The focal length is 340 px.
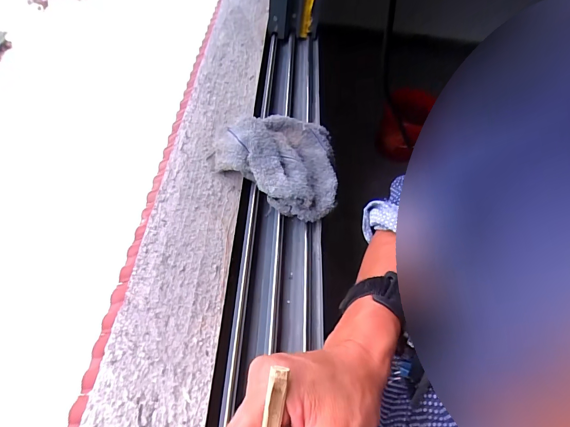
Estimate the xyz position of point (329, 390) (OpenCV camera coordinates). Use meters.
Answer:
(0.027, 0.108, 0.212)

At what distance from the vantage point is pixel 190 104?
55.3cm

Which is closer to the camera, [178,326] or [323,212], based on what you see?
[178,326]

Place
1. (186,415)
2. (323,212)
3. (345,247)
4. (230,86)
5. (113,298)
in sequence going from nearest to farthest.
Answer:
(186,415), (323,212), (230,86), (113,298), (345,247)

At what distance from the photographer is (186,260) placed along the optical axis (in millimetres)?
393

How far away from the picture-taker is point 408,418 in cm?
31.2

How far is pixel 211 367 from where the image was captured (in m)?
0.330

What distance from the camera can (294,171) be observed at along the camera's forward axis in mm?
406

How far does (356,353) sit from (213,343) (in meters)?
0.158

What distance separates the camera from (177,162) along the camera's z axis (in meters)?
0.475

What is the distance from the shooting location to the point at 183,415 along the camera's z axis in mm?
308

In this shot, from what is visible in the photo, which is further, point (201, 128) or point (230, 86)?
point (230, 86)

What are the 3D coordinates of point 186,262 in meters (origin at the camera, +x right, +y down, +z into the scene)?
(-0.112, 0.056, 0.391)

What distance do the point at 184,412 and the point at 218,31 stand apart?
2.220 feet

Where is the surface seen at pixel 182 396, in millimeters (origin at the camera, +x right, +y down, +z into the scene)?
(-94, 167, 316)

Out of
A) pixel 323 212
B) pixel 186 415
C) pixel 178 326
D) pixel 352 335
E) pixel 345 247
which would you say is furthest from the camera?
pixel 345 247

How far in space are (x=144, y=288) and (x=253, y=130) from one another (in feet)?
0.718

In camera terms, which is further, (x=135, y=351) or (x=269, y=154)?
(x=269, y=154)

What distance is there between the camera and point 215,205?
1.447 ft

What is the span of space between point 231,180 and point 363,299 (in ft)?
0.825

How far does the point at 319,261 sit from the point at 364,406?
187 millimetres

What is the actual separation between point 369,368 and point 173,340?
0.200 meters

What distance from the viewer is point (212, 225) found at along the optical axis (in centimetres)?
42.1
